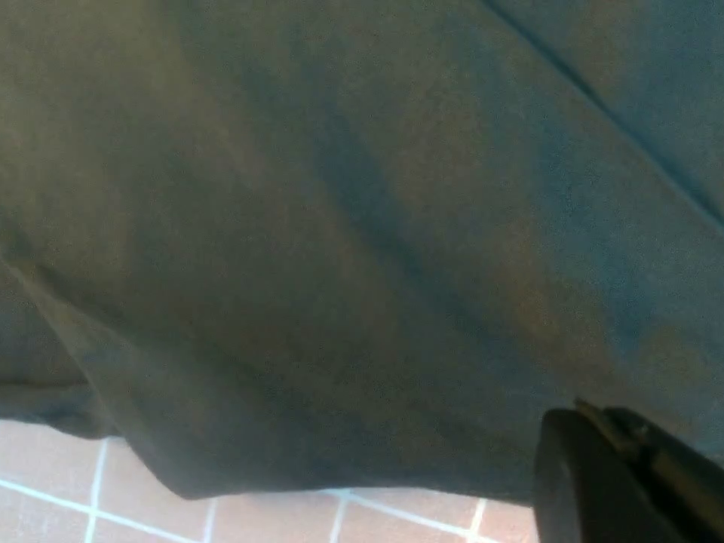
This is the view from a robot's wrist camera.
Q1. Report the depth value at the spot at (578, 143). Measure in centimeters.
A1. approximately 22 centimeters

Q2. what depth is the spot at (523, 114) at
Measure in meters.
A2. approximately 0.22 meters

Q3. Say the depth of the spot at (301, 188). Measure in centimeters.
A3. approximately 23 centimeters

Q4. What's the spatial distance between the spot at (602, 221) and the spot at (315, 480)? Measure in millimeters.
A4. approximately 134 millimeters

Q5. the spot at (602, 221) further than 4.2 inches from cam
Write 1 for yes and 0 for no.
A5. 1

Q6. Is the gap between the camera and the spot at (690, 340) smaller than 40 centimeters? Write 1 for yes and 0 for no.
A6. 1

